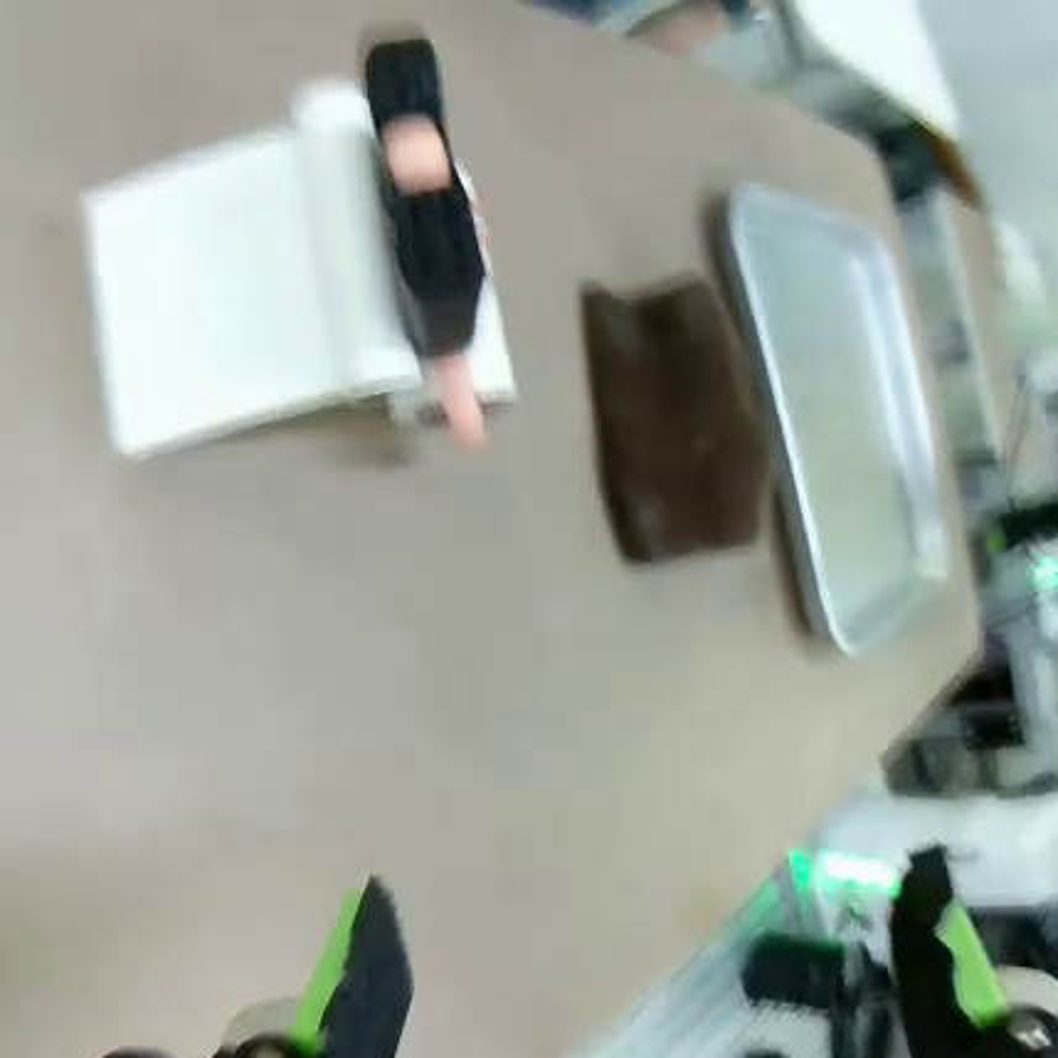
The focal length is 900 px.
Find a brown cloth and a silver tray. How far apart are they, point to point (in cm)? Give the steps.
Brown cloth: pixel (684, 455), depth ≈ 50.7 cm
Silver tray: pixel (815, 277), depth ≈ 71.4 cm
Gap across the image ≈ 24.1 cm
Depth gap = 71.4 - 50.7 = 20.7 cm
Straight-line distance = √(gap across the image² + depth gap²) = √(24.1² + 20.7²) = 31.8 cm
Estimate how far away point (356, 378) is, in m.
0.276
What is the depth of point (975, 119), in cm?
290.9
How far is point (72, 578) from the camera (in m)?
0.273
